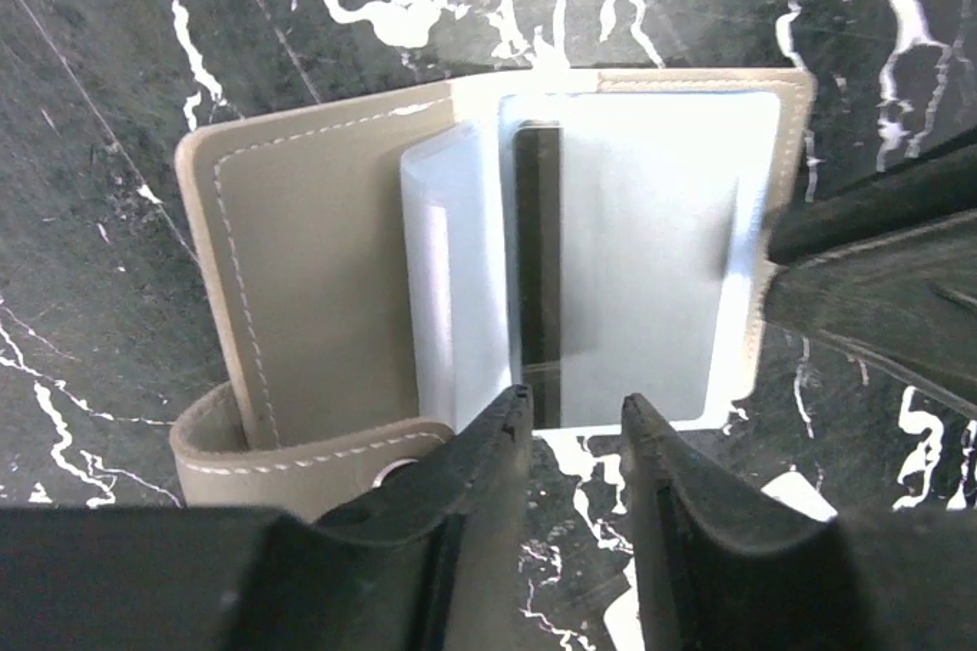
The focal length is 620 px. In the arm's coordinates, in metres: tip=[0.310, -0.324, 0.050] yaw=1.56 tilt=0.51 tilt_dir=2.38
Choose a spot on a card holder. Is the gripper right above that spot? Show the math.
Card holder: pixel (301, 191)
Going straight down, the gripper lands at: (540, 350)
Offset right in the image ~ -0.051 m
Offset up in the image ~ 0.054 m
Image right, in the arm's axes = (cos(yaw), sin(yaw)) = (cos(1.56), sin(1.56)) = (0.011, 1.000)
Image up, in the arm's axes = (-sin(yaw), cos(yaw)) = (-1.000, 0.011)
Move = offset right * image right + offset up * image up = -0.051 * (0.011, 1.000) + 0.054 * (-1.000, 0.011) = (-0.055, -0.050) m
New position = tip + move = (0.310, -0.324) + (-0.055, -0.050) = (0.255, -0.374) m
Length of the move = sqrt((-0.055)**2 + (-0.050)**2) = 0.074 m
Lined up (within 0.02 m)? 0.074 >= 0.02, so no
